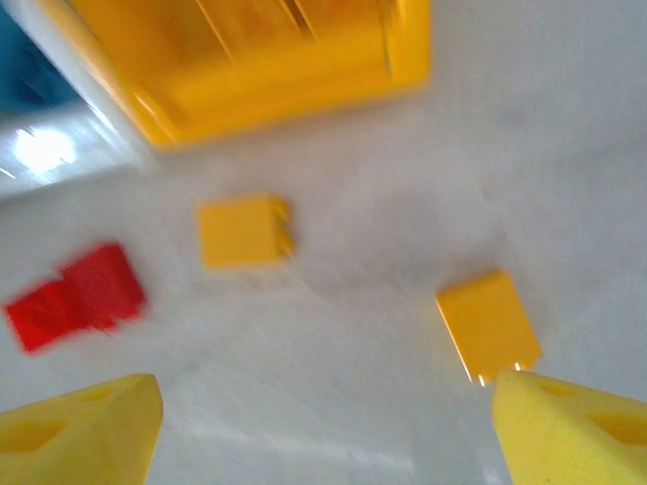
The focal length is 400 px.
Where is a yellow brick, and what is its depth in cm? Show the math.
Location: (243, 230)
Endpoints: (199, 236), (288, 227)
Size in pixels = √((288 − 199)² + (236 − 227)²) = 89 px
Actual size ≈ 4.2 cm
Distance = focal length × actual size / size in pixels = 400 × 4.2 / 89 = 18.9 cm
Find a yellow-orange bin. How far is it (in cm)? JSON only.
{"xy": [263, 71], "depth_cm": 14.8}
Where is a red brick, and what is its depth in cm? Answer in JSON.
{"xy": [79, 294], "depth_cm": 20.6}
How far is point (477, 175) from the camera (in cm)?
17.6
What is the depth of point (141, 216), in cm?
21.1
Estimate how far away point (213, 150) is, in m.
0.200
